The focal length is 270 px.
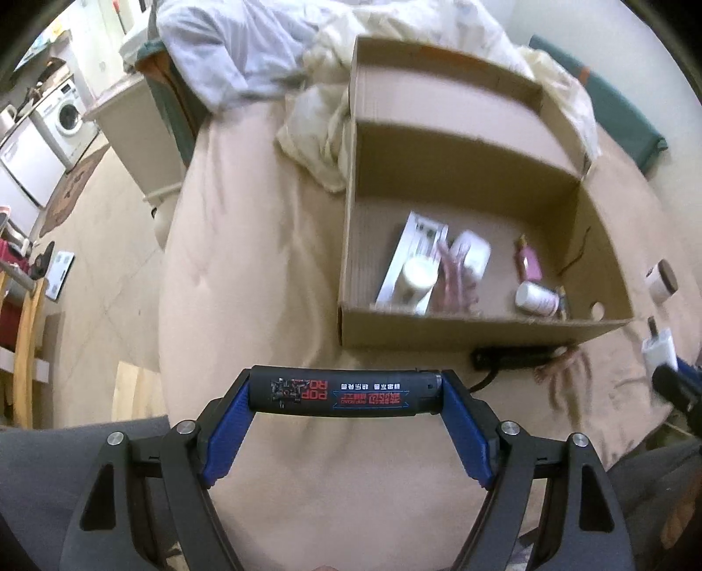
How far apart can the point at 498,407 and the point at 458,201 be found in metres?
0.230

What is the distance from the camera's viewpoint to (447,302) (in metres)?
0.247

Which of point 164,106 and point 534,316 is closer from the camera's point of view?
point 534,316

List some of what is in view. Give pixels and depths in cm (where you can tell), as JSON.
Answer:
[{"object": "open cardboard box", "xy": [461, 332], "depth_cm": 17.1}, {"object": "cord", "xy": [511, 357]}, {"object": "tan blanket", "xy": [263, 246], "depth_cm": 26.6}, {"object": "pink scraper", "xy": [454, 281], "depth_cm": 24.0}, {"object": "white pod", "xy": [474, 255], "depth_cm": 25.0}, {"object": "pink bottle", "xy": [529, 262], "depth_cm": 25.8}]

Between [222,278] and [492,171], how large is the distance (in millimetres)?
306

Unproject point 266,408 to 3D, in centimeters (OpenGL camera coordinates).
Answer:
(-3.2, -4.3, -9.6)

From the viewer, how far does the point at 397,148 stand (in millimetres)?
230

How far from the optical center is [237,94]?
32.3 cm

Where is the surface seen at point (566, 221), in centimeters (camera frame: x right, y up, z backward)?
(27.6, 9.8, -24.8)

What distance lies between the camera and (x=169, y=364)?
215mm

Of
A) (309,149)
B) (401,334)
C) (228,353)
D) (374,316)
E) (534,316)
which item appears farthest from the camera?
(309,149)

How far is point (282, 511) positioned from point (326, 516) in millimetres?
37

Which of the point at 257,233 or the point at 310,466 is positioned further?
the point at 257,233

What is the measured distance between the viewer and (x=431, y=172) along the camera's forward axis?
9.97 inches

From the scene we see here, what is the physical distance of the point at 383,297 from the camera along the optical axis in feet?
0.748

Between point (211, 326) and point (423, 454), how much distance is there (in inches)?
8.74

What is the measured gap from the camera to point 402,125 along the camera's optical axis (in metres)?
0.206

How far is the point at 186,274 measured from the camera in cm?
25.4
